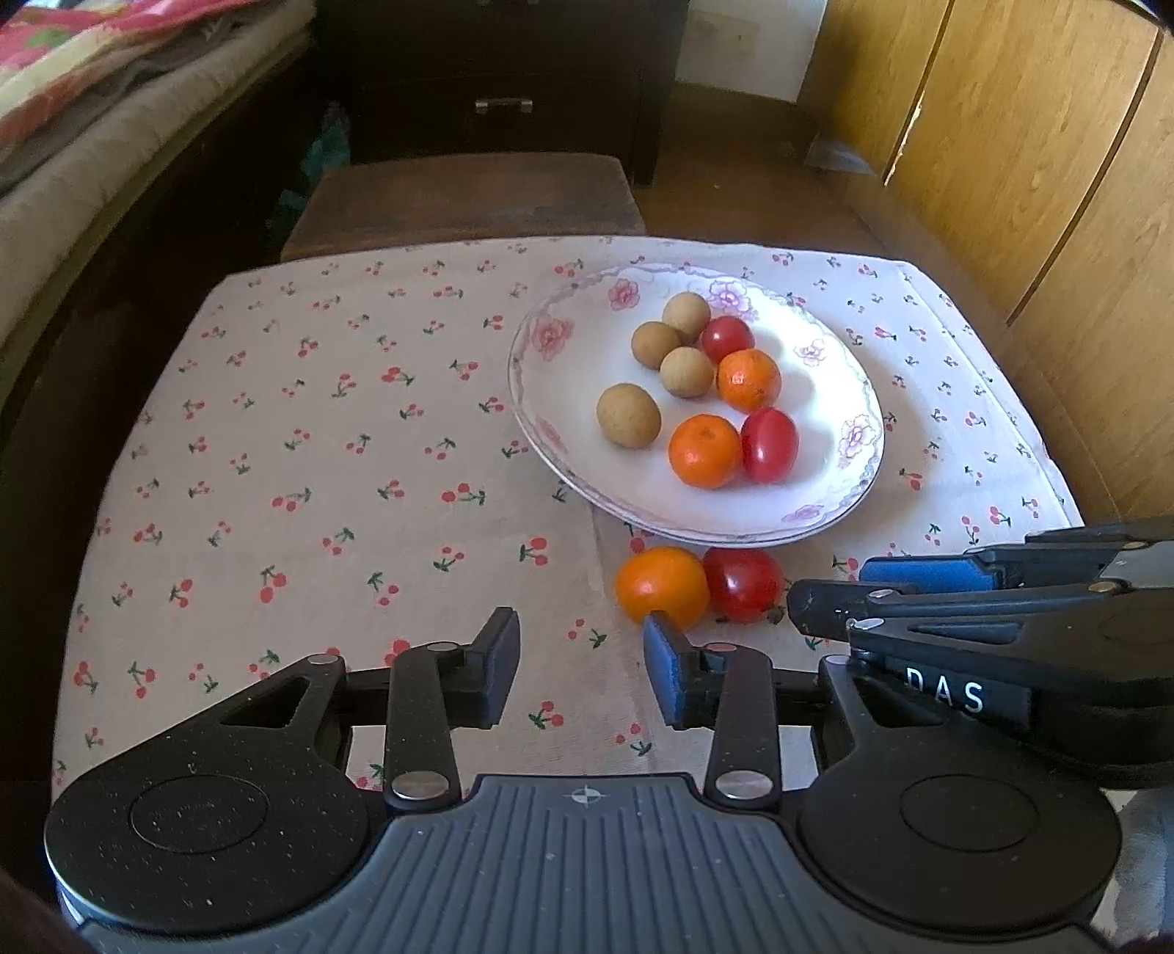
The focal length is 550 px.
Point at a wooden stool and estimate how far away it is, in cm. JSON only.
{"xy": [463, 199], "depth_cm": 38.0}
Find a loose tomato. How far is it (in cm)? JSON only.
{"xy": [743, 584], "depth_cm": 20.2}
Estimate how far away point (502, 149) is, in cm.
78.3
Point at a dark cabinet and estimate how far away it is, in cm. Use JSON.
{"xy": [507, 81], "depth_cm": 67.8}
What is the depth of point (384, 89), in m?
0.642
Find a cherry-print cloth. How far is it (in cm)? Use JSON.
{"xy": [309, 441], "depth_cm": 24.5}
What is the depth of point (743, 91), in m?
1.029
